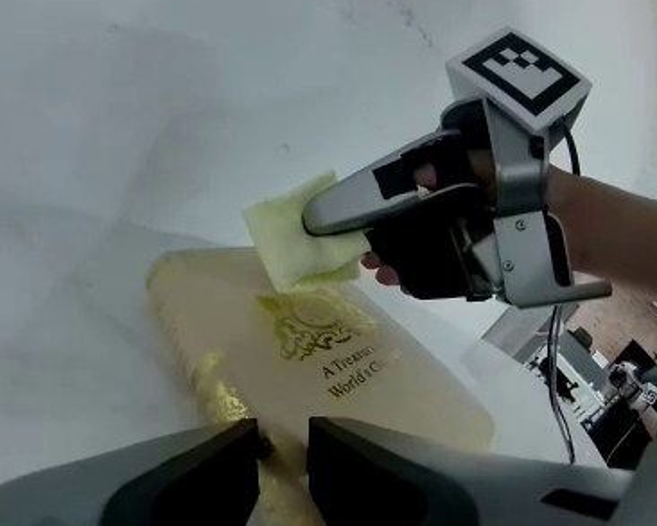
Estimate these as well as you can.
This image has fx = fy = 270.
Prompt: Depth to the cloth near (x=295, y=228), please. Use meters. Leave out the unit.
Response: 0.186

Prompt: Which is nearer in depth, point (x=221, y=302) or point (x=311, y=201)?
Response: point (x=221, y=302)

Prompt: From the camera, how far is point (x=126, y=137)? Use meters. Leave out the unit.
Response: 0.184

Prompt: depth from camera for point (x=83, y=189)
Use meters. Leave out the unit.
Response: 0.183

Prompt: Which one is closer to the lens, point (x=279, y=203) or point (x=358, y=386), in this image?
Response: point (x=358, y=386)

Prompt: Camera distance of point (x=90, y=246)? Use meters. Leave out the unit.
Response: 0.172

